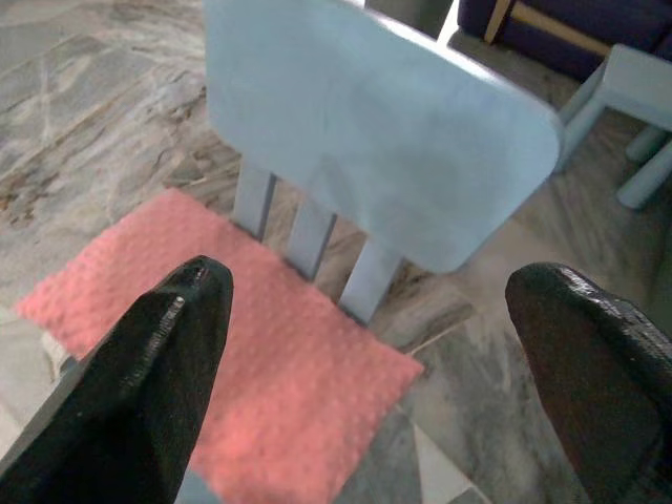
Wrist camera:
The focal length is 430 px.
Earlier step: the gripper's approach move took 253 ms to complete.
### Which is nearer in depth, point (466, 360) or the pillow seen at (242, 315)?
the pillow seen at (242, 315)

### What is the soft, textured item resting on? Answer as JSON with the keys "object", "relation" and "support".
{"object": "cushion", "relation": "on", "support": "chair"}

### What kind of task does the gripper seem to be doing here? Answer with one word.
Grasping

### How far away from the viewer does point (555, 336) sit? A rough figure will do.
3 inches

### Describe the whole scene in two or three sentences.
A small light blue chair with a slatted back stands on a marble-patterned floor, with a pinkish-red textured cushion on its seat. Two dark gripper fingers reach in from the lower left and right. In the background there is a small blue stool or table and a dark purple piece of furniture.

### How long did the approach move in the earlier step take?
253 ms

